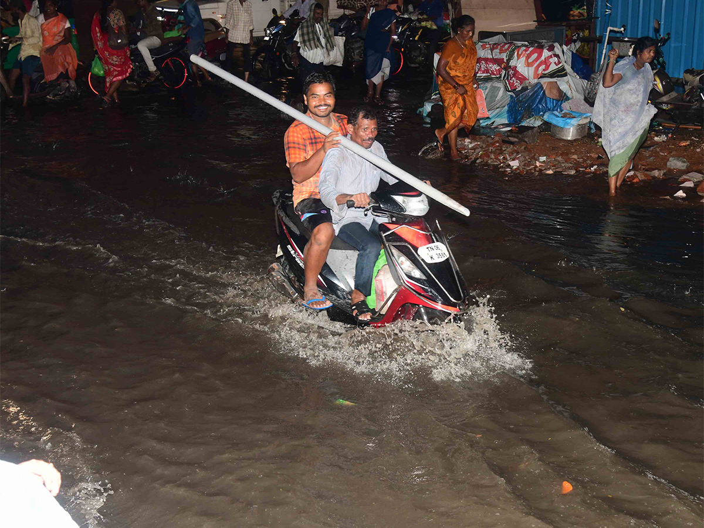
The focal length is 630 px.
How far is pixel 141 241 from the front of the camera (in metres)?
6.02

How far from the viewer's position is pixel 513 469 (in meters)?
2.96

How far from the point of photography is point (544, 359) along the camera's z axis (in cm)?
391

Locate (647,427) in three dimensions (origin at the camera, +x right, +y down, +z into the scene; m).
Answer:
(1.51, 0.84, 3.23)

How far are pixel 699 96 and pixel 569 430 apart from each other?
741 centimetres

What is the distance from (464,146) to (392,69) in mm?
6581

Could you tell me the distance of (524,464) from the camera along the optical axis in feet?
9.79

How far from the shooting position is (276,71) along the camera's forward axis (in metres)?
15.0

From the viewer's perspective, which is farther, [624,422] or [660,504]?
[624,422]

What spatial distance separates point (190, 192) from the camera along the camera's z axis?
7445mm

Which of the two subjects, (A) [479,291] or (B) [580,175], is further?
(B) [580,175]

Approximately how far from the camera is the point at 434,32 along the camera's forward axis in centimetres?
1562

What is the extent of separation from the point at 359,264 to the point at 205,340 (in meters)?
1.25

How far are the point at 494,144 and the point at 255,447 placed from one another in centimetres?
669

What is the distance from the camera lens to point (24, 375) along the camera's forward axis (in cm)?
387

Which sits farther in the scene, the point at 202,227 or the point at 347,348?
the point at 202,227

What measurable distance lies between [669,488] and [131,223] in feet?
17.7

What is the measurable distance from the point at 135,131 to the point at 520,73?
6211mm

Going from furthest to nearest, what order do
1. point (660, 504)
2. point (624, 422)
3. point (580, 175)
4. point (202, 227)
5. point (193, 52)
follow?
point (193, 52) > point (580, 175) > point (202, 227) > point (624, 422) > point (660, 504)

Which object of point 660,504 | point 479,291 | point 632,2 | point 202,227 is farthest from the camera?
point 632,2

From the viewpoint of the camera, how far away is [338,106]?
1189 centimetres

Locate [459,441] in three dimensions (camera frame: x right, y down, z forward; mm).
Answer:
(541, 897, 3182)

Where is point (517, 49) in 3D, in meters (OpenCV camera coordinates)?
(2.55, -3.31, 9.73)
